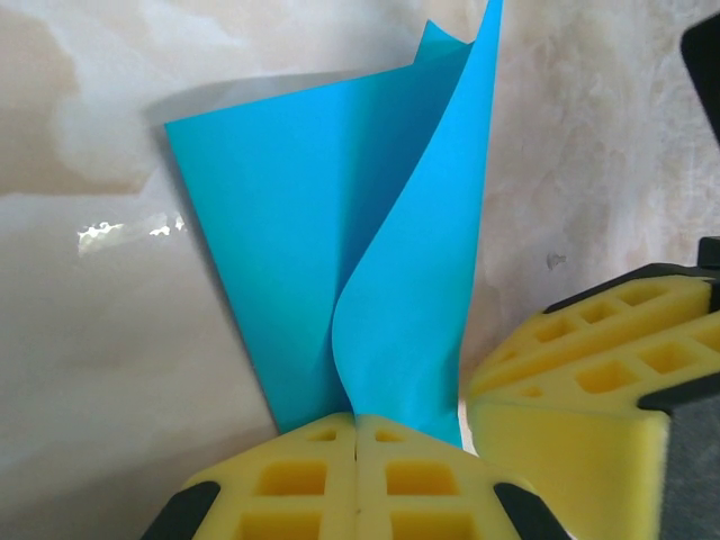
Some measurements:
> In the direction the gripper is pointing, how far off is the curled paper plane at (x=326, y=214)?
0.006 m
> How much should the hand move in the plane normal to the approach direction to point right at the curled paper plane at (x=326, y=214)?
left: 0.005 m, up: 0.047 m
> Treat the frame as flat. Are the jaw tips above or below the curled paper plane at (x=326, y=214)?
below
